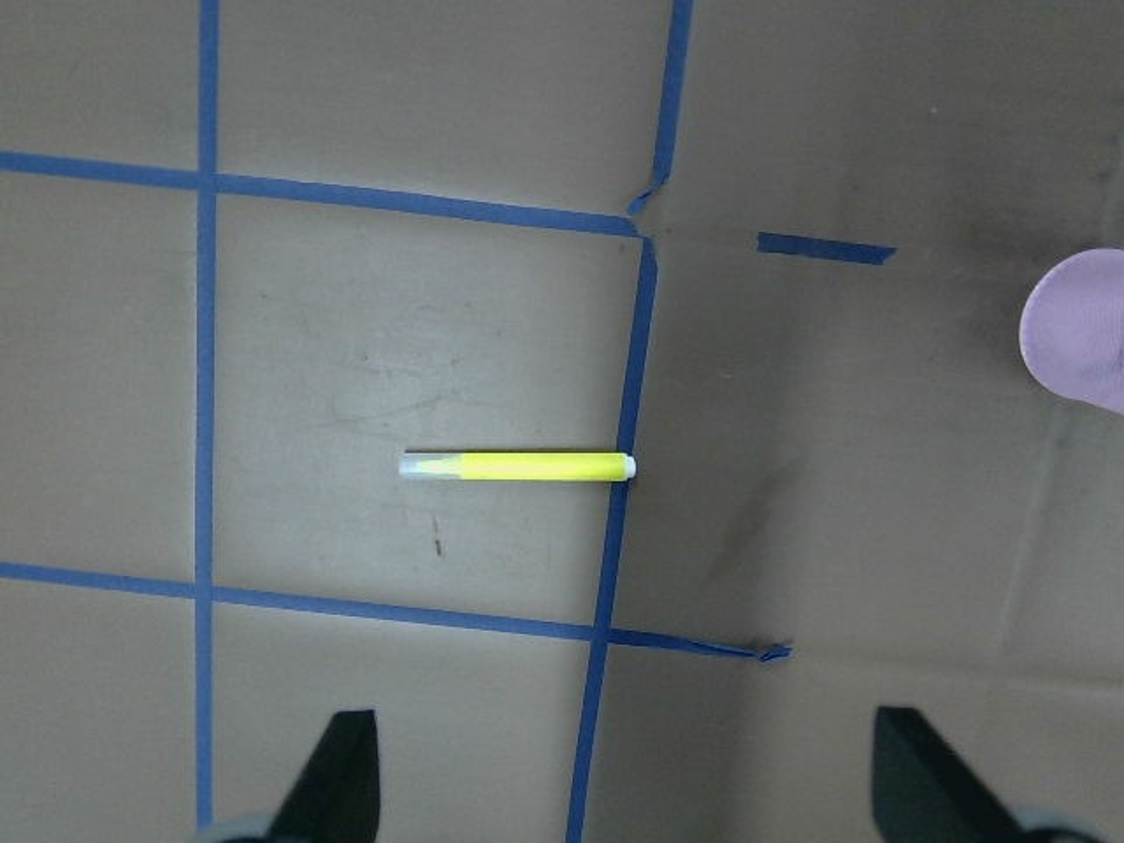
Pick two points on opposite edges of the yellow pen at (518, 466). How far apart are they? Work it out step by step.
Actual size ≈ 13.5 cm
Opposite edges: (399, 466), (634, 466)
Size in the image = 634 − 399 = 235 px
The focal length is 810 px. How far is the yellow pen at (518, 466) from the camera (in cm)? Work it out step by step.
Depth = focal length × actual size ÷ size in the image = 810 × 13.5 ÷ 235 = 46.5 cm
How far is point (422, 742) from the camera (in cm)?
51.0
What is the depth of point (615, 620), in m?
0.49
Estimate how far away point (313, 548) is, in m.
0.48
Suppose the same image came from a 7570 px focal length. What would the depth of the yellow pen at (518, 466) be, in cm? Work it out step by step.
Depth = focal length × actual size ÷ size in the image = 7570 × 13.5 ÷ 235 = 434.9 cm
